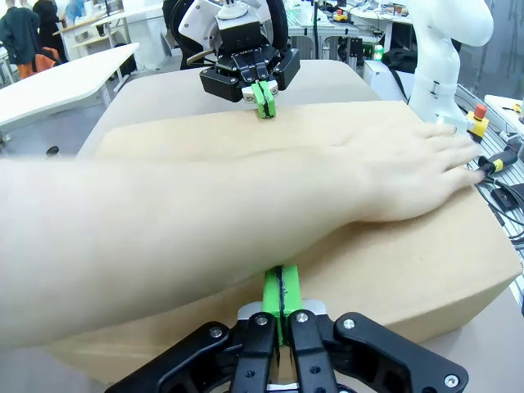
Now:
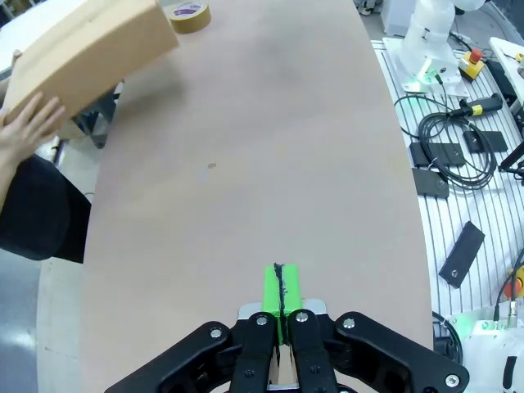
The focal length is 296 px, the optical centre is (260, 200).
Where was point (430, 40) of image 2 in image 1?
[440, 94]
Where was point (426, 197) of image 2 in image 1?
hidden
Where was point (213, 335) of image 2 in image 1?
on the gripper
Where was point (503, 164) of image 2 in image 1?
out of view
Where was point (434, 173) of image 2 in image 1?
hidden
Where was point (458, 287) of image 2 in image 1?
out of view
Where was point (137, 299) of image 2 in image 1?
out of view
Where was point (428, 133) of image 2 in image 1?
hidden
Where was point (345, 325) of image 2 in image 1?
on the gripper
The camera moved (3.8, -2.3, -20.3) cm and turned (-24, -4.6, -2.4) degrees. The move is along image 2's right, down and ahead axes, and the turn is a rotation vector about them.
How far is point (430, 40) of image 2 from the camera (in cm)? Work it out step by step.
Same point in image 1: (440, 94)
Lens distortion: too large to triangulate
Depth by eye ≈ 59.9 cm
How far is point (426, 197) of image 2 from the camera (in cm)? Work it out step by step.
Same point in image 1: hidden, so can't triangulate
Depth by eye ≈ 61.0 cm
